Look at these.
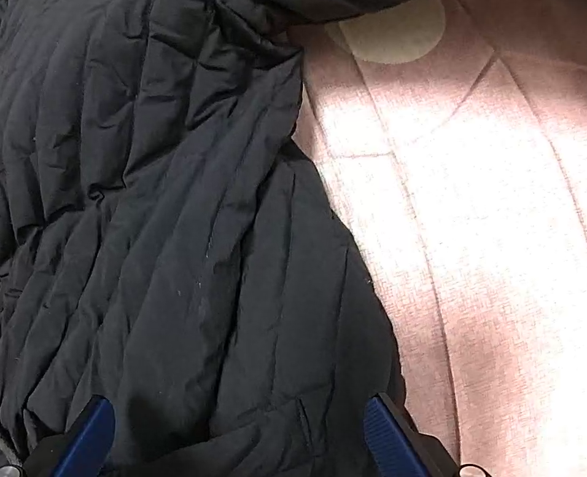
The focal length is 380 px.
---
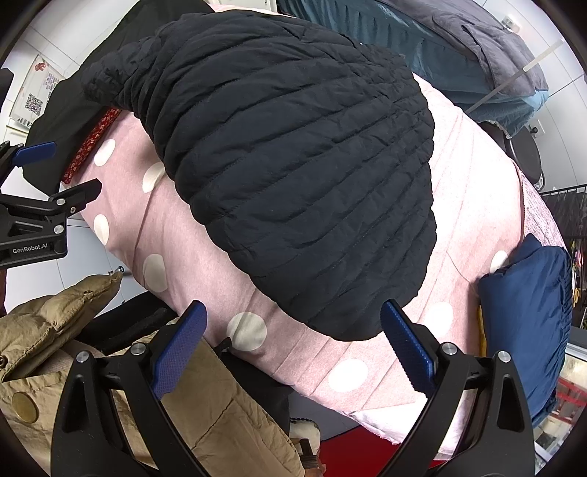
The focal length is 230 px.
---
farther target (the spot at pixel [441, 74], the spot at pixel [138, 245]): the spot at pixel [441, 74]
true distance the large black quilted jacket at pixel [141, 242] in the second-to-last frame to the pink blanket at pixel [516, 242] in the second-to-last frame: 148 millimeters
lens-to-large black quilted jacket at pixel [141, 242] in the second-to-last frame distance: 136 millimeters
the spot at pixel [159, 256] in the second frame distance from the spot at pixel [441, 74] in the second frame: 989 millimeters
